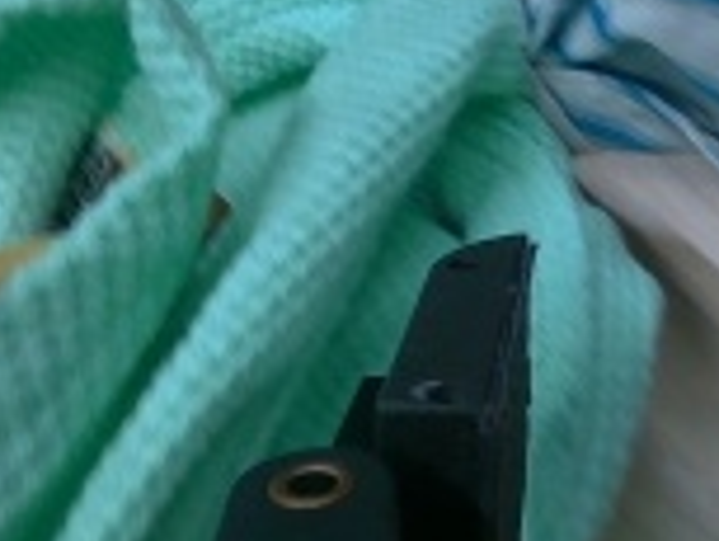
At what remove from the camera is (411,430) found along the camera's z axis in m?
0.071

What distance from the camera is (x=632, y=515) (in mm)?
135

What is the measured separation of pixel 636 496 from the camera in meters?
0.136

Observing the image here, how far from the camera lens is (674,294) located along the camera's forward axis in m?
0.150

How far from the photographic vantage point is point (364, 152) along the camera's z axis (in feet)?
0.366

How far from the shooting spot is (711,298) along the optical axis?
0.148 meters

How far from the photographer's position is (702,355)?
14.4 centimetres

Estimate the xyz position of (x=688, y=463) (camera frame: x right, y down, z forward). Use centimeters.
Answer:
(4.5, 2.7, 13.6)

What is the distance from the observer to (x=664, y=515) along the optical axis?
0.439 feet

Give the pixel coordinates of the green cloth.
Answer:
(54, 261)
